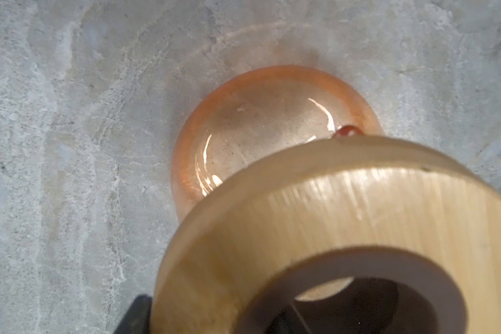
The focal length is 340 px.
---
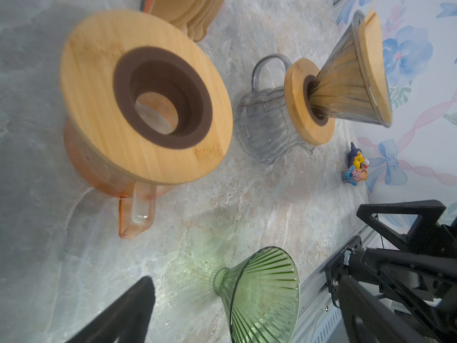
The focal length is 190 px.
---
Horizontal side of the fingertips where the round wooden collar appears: left
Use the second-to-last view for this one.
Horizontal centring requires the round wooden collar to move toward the left.
